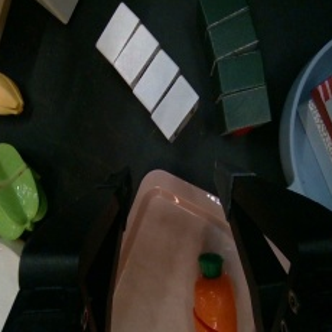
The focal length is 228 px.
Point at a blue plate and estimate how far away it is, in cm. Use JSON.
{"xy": [308, 177], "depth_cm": 19.6}
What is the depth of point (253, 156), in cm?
20.7
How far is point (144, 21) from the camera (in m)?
0.225
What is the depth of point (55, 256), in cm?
7.0
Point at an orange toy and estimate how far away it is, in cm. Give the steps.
Position in the image: (208, 292)
Edge pixels: (195, 292), (232, 292)
Span in the image = 232 - 195 = 37 px
Physical span ≈ 3.0 cm
Depth = focal length * physical span / span in the image = 228 * 3.0 / 37 = 18.5 cm
